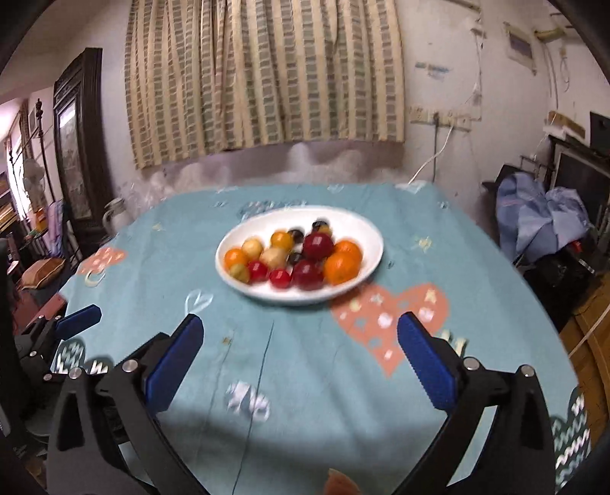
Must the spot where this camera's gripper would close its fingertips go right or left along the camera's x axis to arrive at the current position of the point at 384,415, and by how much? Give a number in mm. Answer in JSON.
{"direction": "right", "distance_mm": 71}

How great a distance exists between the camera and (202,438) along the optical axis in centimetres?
14.5

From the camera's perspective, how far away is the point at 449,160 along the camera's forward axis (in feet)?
3.132

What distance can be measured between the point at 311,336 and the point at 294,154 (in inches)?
39.29

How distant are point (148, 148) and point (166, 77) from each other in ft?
1.390

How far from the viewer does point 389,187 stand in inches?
23.52

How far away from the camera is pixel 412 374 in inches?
7.30

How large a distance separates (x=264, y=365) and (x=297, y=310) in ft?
0.277

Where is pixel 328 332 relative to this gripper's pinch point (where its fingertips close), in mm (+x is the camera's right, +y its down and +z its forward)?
(29, 58, 121)

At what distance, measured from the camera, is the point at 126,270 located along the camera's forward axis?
1.222ft

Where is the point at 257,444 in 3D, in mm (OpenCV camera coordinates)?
(-38, 167, 145)

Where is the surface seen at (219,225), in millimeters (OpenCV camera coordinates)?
(-184, -53, 501)

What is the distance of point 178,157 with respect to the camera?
1.087 m

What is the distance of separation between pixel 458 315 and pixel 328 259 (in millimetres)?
182

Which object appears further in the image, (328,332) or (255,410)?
(328,332)

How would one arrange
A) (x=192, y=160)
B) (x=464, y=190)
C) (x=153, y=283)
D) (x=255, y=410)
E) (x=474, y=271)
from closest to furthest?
(x=255, y=410) < (x=474, y=271) < (x=153, y=283) < (x=464, y=190) < (x=192, y=160)

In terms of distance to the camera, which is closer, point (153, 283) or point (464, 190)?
point (153, 283)

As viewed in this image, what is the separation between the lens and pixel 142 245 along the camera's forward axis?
45.3cm

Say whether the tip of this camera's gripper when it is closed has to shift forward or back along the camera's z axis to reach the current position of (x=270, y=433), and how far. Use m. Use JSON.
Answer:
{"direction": "forward", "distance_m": 0.025}

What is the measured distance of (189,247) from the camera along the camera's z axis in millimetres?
433

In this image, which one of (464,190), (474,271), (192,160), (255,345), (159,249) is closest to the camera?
(255,345)

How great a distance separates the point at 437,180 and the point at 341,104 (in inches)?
24.00

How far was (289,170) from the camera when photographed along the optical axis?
3.685ft

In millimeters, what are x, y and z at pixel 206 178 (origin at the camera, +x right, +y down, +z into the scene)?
(-527, -387, 1182)

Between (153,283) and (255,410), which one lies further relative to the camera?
(153,283)

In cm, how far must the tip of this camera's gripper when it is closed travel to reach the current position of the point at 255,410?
12.7

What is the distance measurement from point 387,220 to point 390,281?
0.594 ft
